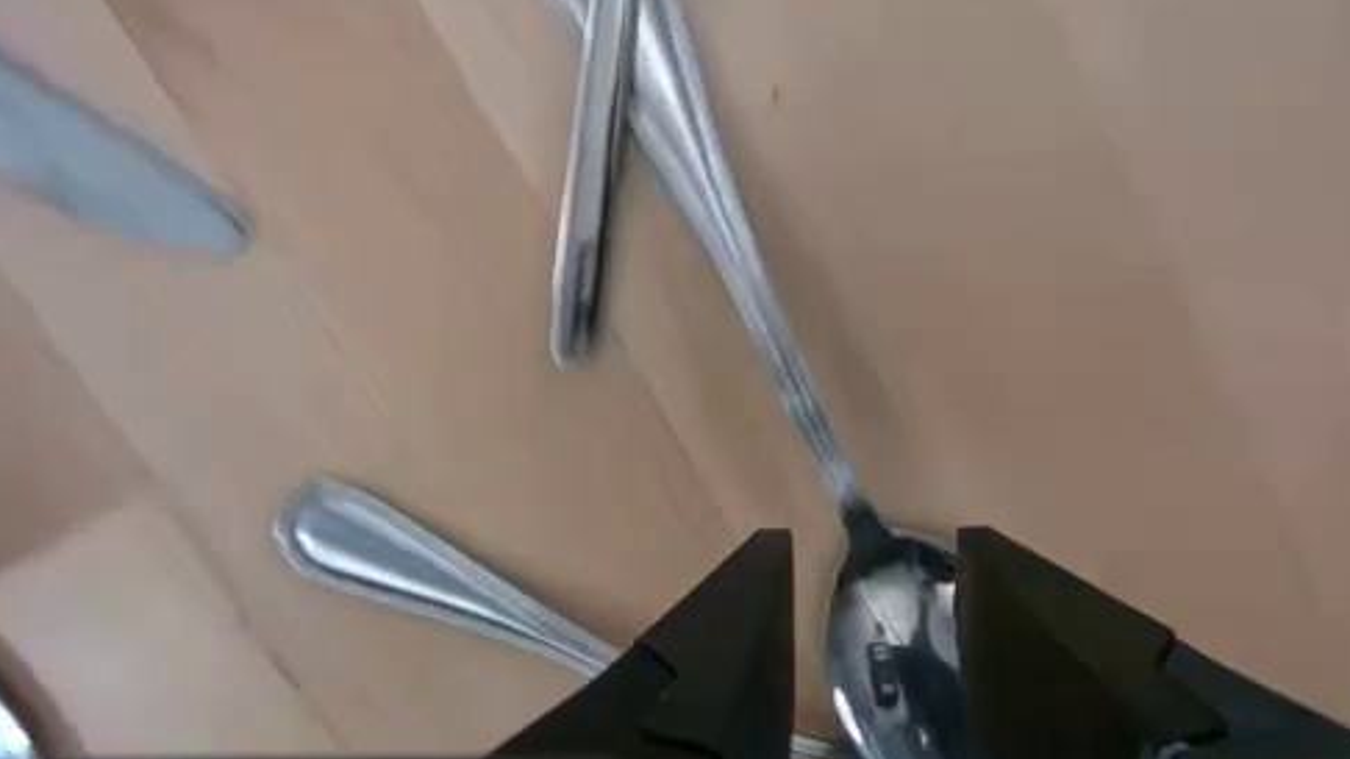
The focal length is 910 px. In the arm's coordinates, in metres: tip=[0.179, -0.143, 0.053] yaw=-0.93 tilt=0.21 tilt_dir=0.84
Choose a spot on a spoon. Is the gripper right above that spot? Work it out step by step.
Spoon: pixel (893, 693)
Going straight down, the gripper lands at: (856, 472)
Gap right in the image ~ 0.008 m
Gap up in the image ~ -0.045 m
Image right, in the arm's axes = (cos(yaw), sin(yaw)) = (cos(-0.93), sin(-0.93)) = (0.598, -0.802)
Image up, in the arm's axes = (-sin(yaw), cos(yaw)) = (0.802, 0.598)
Move = gap right * image right + gap up * image up = 0.008 * (0.598, -0.802) + (-0.045) * (0.802, 0.598) = (-0.031, -0.033) m
New position = tip + move = (0.179, -0.143) + (-0.031, -0.033) = (0.148, -0.176) m
Length of the move = sqrt((-0.031)**2 + (-0.033)**2) = 0.045 m
Lined up (within 0.02 m)? 0.045 >= 0.02, so no
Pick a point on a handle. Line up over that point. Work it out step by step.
Handle: pixel (765, 315)
Going straight down, the gripper lands at: (856, 472)
Gap right in the image ~ -0.018 m
Gap up in the image ~ 0.030 m
Image right, in the arm's axes = (cos(yaw), sin(yaw)) = (cos(-0.93), sin(-0.93)) = (0.598, -0.802)
Image up, in the arm's axes = (-sin(yaw), cos(yaw)) = (0.802, 0.598)
Move = gap right * image right + gap up * image up = -0.018 * (0.598, -0.802) + 0.030 * (0.802, 0.598) = (0.013, 0.032) m
New position = tip + move = (0.179, -0.143) + (0.013, 0.032) = (0.192, -0.111) m
Length of the move = sqrt(0.013**2 + 0.032**2) = 0.035 m
Already lined up (within 0.02 m)? 0.035 >= 0.02, so no
